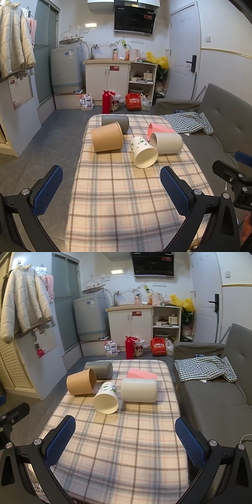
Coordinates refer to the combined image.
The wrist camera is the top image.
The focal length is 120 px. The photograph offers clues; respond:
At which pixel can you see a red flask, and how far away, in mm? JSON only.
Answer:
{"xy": [106, 102], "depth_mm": 1693}

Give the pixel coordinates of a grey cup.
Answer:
(114, 119)

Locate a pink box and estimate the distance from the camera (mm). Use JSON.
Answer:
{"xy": [160, 129], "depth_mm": 416}

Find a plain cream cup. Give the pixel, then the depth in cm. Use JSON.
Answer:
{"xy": [166, 143], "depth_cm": 35.2}

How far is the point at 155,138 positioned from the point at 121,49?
216.0 cm

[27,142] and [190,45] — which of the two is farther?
[190,45]

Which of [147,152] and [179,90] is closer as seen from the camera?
[147,152]

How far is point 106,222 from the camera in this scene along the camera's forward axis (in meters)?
0.185

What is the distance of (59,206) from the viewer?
552 mm

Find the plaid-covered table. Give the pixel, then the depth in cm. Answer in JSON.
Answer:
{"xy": [115, 203], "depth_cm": 22.9}

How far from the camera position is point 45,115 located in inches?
58.11

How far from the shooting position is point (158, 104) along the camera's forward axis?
1152mm

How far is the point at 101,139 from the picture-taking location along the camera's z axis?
0.333m

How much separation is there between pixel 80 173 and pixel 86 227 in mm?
151

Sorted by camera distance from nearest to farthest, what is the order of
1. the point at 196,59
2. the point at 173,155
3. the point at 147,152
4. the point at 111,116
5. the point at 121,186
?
1. the point at 121,186
2. the point at 147,152
3. the point at 173,155
4. the point at 111,116
5. the point at 196,59

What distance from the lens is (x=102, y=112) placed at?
179.6 cm

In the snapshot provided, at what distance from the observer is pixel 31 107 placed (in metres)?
1.078

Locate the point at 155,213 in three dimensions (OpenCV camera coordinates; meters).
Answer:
(0.076, 0.195, 0.213)

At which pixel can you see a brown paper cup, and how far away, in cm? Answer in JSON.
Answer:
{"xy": [107, 137], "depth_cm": 33.6}

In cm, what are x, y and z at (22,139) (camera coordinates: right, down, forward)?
(-108.1, 12.3, 89.6)

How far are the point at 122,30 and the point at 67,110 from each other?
1774mm

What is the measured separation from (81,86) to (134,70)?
3.251 ft

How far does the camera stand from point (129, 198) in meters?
0.244
